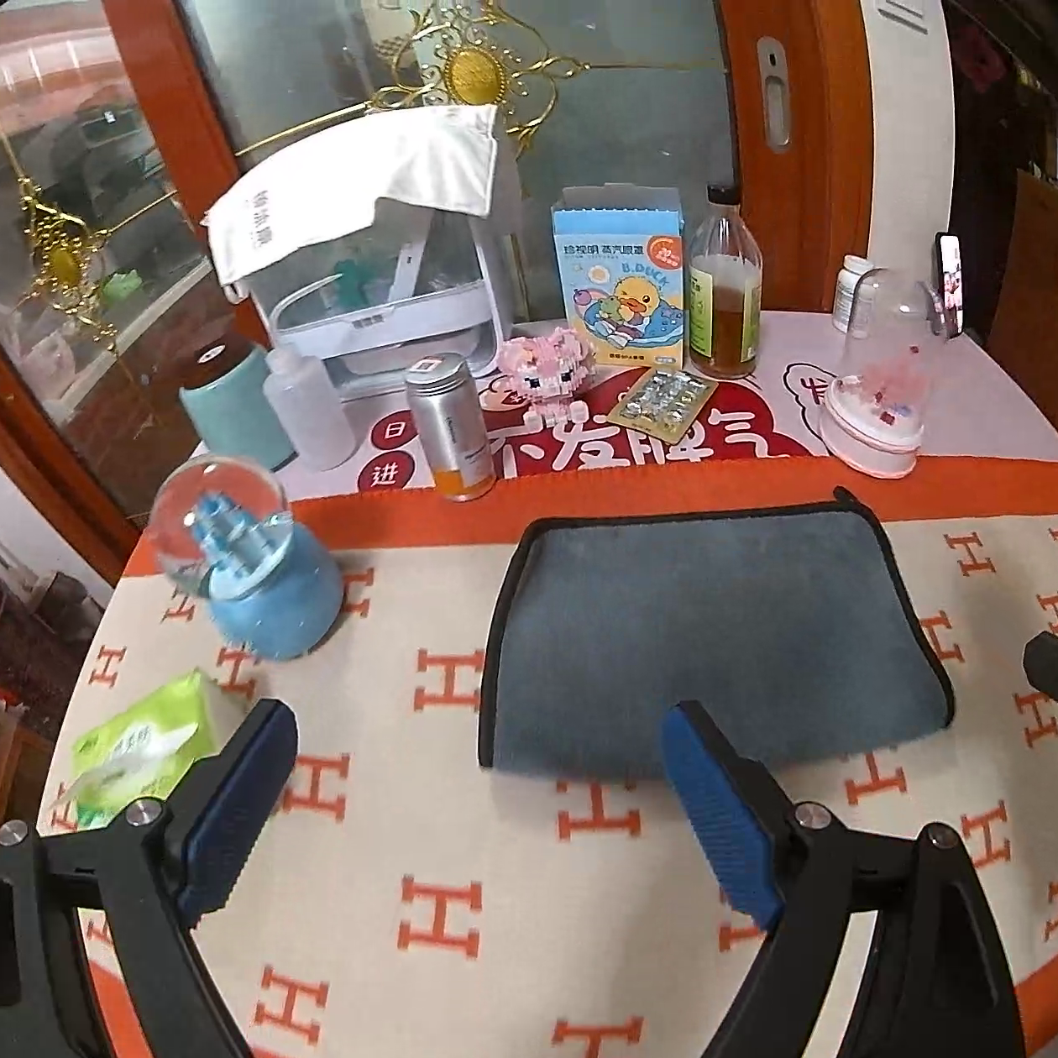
i need the depth for the silver can
(Unit: mm)
About 348 mm
narrower than 30 mm, the silver can? True or false?
False
what is distance of the duck box to the camera
(Unit: mm)
About 388 mm
